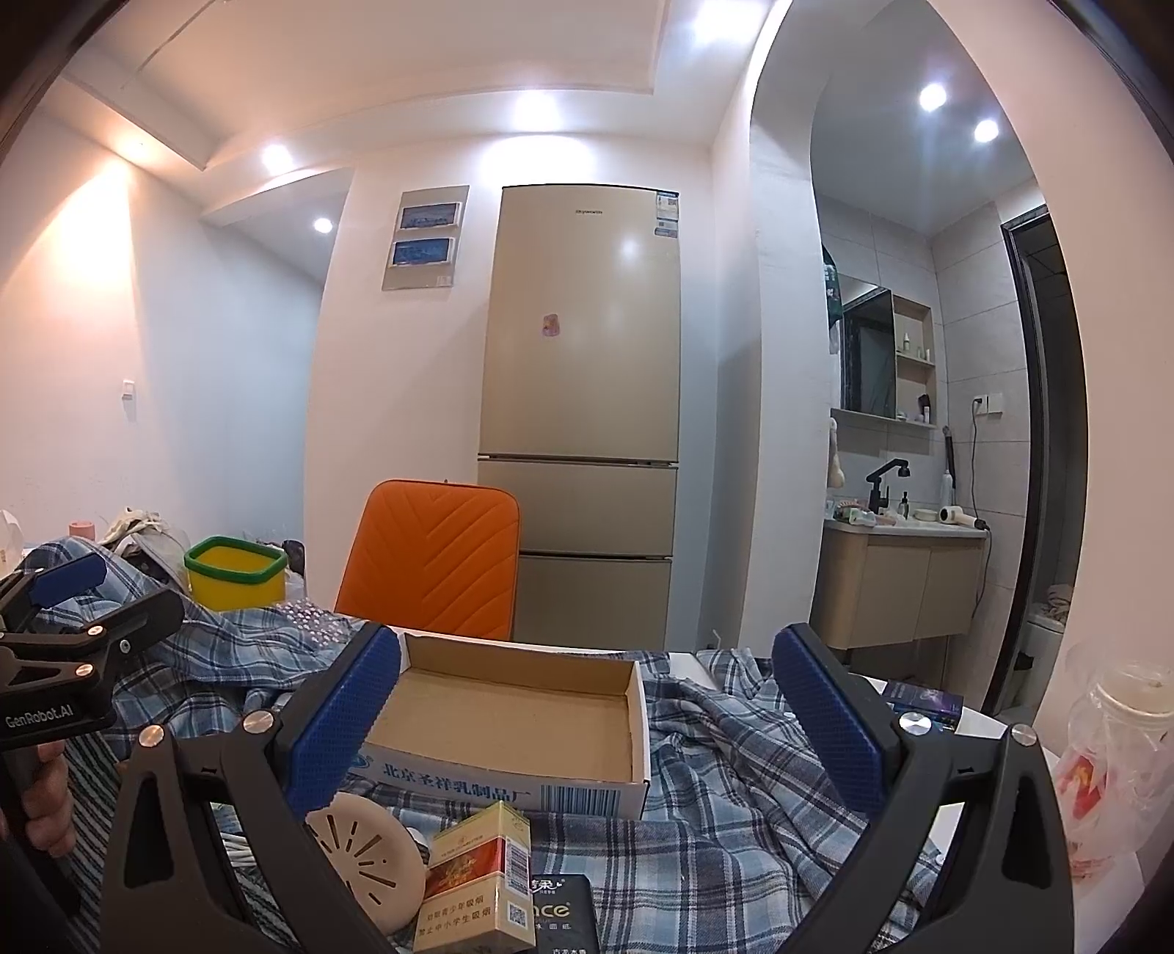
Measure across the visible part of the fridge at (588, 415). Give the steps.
Actual span ≈ 50.7 cm
Opposite edges: (481, 411), (678, 420)
Apparent span = sqrt((678 - 481)^2 + (420 - 411)^2) = 197 px
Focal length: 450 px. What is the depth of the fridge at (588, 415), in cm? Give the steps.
Depth = focal length * actual span / apparent span = 450 * 50.7 / 197 = 115.8 cm
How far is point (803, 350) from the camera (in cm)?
118.8
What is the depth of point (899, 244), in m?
1.56
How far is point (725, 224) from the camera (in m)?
1.45
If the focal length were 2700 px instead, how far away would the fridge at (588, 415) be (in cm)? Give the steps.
Depth = focal length * actual span / apparent span = 2700 * 50.7 / 197 = 694.9 cm
